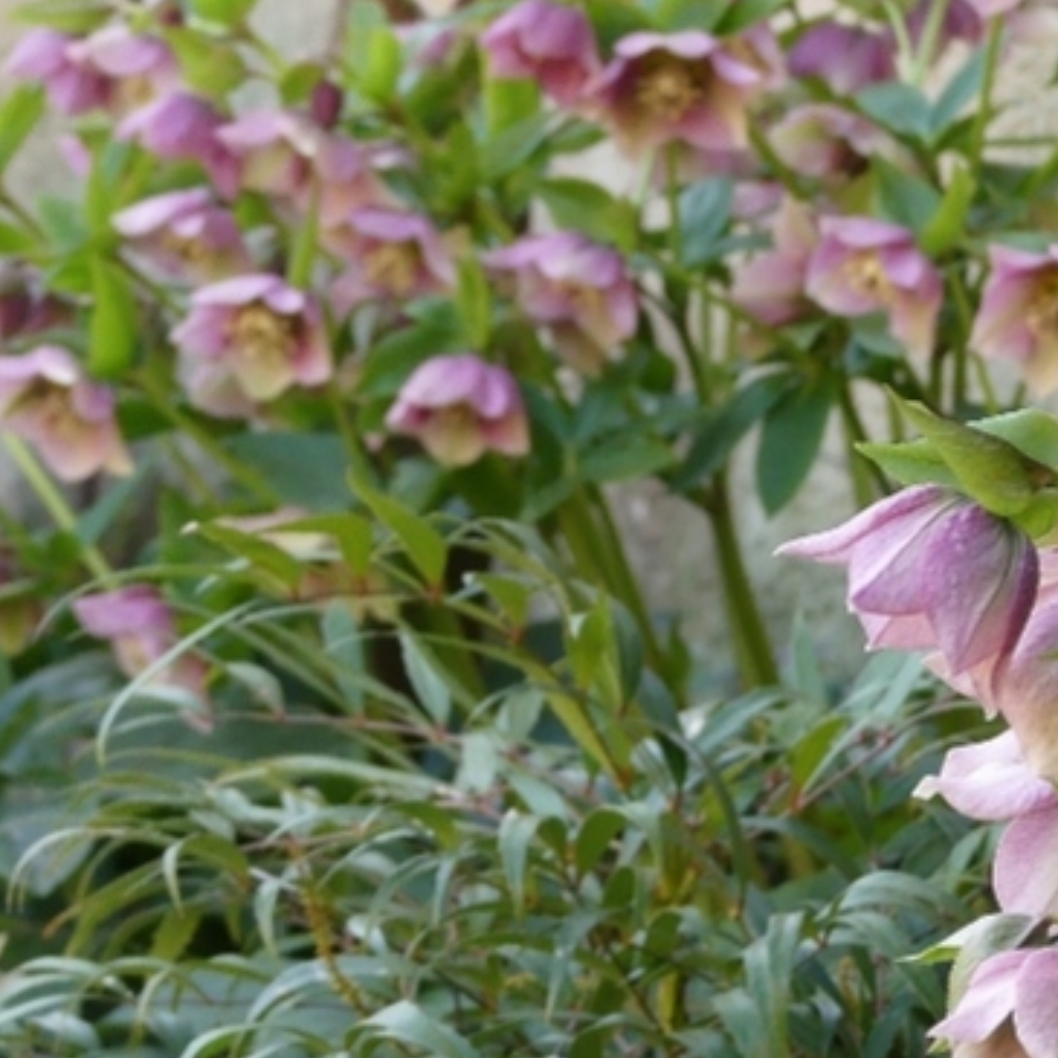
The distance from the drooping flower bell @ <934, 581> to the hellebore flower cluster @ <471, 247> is 0.81 m.
